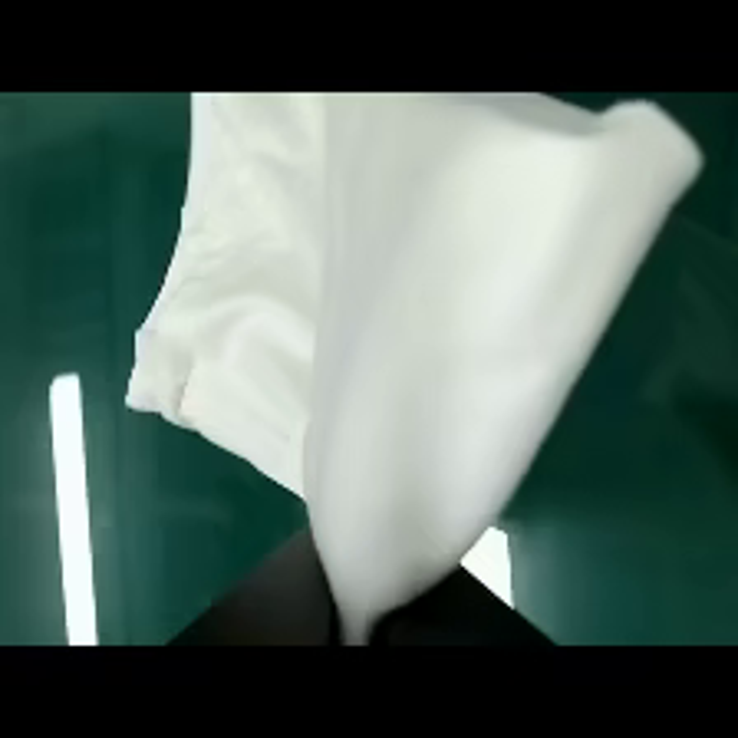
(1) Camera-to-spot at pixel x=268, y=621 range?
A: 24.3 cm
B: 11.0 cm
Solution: B
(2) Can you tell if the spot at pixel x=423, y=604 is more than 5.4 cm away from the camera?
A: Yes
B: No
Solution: A
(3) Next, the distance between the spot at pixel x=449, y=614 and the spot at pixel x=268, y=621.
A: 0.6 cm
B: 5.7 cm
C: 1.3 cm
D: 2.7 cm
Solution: D
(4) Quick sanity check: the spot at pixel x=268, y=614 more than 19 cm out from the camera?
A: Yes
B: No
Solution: B
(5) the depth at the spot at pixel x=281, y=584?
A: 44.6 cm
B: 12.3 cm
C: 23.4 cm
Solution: B
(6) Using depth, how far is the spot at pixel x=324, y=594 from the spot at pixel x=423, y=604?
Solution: 1.6 cm
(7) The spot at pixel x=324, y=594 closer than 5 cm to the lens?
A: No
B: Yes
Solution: A
